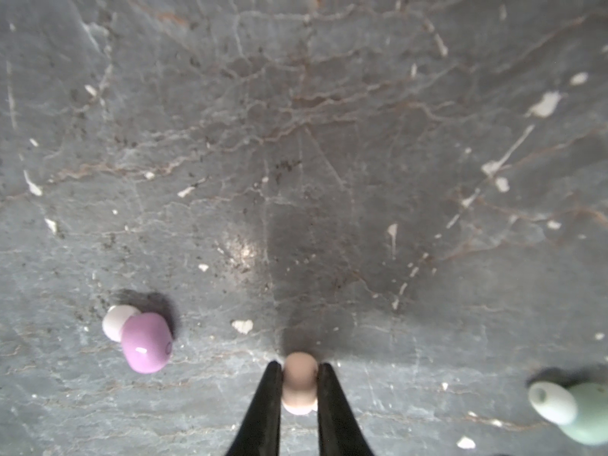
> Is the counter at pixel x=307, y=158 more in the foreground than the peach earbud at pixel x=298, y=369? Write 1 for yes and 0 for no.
1
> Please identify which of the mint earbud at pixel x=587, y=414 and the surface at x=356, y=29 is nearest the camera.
surface at x=356, y=29
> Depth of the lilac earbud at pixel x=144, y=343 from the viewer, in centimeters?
9.0
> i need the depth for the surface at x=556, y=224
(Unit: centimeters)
7.7
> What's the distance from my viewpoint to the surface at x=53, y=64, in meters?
0.070
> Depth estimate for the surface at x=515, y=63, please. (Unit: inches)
2.5
